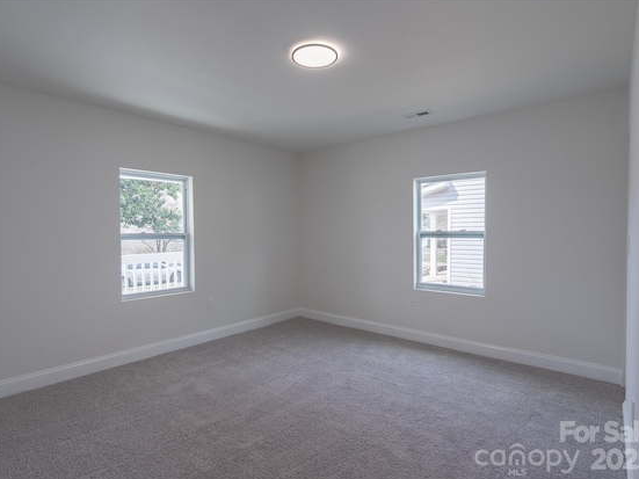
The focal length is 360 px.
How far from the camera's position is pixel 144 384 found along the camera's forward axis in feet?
10.3

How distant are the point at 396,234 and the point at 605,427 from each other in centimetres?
264

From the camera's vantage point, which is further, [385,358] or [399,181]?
[399,181]

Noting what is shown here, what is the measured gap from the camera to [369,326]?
4851mm

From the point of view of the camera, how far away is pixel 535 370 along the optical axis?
11.4 feet

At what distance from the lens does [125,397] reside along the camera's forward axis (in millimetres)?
2906

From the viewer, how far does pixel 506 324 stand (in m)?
3.77

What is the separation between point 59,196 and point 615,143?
4.88 metres

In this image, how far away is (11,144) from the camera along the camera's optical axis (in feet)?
9.61

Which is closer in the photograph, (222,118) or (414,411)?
(414,411)

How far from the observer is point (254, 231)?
5006mm

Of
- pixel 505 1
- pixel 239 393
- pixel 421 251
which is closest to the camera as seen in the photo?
pixel 505 1

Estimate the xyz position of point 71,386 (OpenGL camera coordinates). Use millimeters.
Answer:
(-2169, -1287, -3089)

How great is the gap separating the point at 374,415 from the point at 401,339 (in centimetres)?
193

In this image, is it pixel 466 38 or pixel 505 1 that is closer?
pixel 505 1

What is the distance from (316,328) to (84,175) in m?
3.26

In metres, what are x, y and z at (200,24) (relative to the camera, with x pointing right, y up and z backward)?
(-0.70, 1.26, -2.12)

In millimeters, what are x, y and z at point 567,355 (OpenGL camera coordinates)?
(2302, -1079, -3432)

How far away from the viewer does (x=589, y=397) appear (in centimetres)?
292

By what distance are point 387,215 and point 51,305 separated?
3.69 m

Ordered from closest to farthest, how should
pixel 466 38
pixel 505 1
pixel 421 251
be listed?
pixel 505 1, pixel 466 38, pixel 421 251

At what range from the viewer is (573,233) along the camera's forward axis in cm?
339

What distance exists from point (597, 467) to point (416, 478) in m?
1.05
